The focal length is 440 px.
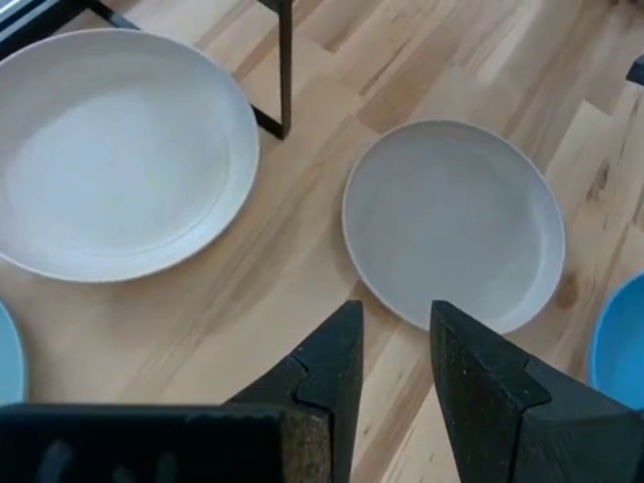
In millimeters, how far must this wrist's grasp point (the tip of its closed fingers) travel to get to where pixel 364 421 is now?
222

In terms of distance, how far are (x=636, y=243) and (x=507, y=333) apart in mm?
173

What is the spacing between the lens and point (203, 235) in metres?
0.317

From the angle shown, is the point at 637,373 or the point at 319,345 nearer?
the point at 319,345

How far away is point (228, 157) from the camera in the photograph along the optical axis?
355 mm

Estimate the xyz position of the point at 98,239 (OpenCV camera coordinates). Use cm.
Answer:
(-15.9, -0.1, 32.5)

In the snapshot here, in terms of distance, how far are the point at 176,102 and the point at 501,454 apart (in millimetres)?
367

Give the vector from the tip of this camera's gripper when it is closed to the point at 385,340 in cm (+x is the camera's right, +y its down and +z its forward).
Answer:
(2.8, 5.4, 21.4)

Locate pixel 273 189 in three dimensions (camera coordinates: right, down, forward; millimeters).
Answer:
(-38, -41, 353)

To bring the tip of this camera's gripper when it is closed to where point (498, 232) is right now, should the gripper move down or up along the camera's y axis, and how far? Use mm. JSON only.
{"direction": "up", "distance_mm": 28}

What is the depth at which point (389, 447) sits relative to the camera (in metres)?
0.298

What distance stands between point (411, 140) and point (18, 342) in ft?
1.031

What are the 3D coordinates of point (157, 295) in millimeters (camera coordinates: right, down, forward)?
(-115, 38, 317)

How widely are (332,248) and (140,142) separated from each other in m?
0.171

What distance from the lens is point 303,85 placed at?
38.9cm

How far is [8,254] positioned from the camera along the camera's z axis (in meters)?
0.299

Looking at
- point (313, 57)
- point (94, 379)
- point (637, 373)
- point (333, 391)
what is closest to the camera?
point (333, 391)

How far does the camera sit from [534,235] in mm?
361

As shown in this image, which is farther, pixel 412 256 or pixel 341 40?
pixel 341 40

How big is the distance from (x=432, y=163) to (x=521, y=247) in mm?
105

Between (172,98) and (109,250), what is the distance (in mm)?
134

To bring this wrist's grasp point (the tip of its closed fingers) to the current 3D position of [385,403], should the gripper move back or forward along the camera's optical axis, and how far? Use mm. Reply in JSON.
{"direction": "forward", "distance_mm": 199}

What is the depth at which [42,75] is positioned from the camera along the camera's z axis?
1.113ft

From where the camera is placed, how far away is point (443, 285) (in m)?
0.340

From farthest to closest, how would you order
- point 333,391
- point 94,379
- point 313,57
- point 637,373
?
point 313,57, point 637,373, point 94,379, point 333,391

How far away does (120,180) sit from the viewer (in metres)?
0.341

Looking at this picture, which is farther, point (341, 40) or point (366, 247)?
point (341, 40)
